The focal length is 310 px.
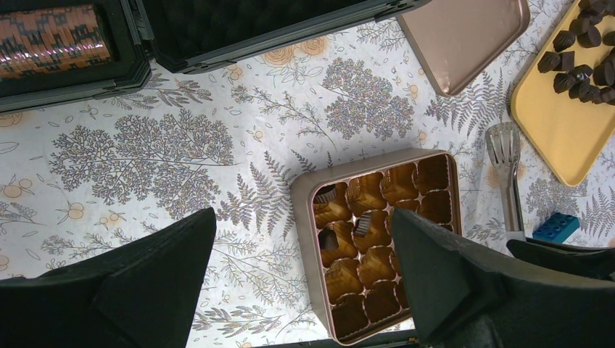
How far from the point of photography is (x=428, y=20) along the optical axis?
378 millimetres

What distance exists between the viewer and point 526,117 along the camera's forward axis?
459 millimetres

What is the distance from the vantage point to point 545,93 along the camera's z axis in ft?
1.534

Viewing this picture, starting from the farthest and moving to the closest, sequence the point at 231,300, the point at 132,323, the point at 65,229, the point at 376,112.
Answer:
the point at 376,112 > the point at 231,300 > the point at 65,229 > the point at 132,323

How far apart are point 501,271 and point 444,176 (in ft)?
1.014

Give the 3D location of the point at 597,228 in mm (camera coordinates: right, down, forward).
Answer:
(532, 93, 569)

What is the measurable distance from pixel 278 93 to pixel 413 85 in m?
0.172

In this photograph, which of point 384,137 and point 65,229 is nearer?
point 65,229

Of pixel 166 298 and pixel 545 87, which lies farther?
pixel 545 87

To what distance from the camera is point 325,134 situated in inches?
13.87

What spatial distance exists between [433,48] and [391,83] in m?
0.074

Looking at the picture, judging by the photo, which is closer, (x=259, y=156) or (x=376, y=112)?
(x=259, y=156)

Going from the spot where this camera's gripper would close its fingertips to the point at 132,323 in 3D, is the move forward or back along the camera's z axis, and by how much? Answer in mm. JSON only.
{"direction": "back", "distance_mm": 71}

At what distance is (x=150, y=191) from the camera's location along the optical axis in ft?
0.972

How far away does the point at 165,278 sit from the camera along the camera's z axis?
3.82 inches

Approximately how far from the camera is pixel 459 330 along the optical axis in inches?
3.36

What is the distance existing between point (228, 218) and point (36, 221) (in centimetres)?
16.3

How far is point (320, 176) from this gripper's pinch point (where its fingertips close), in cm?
17.5

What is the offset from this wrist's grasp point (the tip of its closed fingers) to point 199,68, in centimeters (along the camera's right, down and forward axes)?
(-8.5, -10.5, 9.7)

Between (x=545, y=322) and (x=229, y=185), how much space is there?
0.294 metres

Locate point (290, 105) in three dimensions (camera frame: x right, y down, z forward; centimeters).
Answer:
(-2.0, -7.7, 33.3)

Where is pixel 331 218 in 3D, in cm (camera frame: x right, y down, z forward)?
(2.6, 4.6, 35.4)

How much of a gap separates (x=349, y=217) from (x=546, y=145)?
363 millimetres

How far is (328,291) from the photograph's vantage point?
348 millimetres

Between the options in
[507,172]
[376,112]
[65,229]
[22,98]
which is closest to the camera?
[22,98]

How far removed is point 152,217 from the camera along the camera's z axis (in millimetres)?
300

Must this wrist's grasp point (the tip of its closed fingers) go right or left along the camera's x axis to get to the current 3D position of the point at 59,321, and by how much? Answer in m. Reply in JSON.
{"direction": "left", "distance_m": 0.043}
